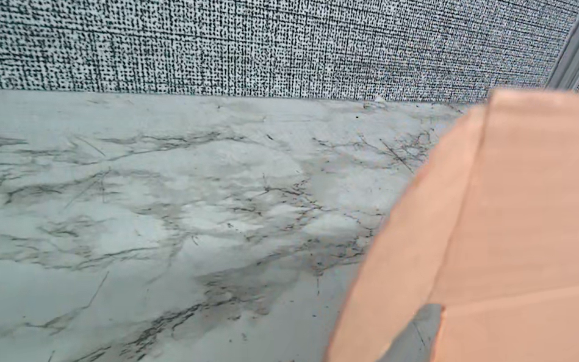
Which is further into the scene, the spot at 522,174 or the spot at 24,36?
=> the spot at 24,36
What distance separates the spot at 522,174 from the spot at 305,149?
=> around 33.2 cm
In terms of distance from the camera, does the spot at 342,9 exceed the spot at 518,284? Return a boolean.
=> true
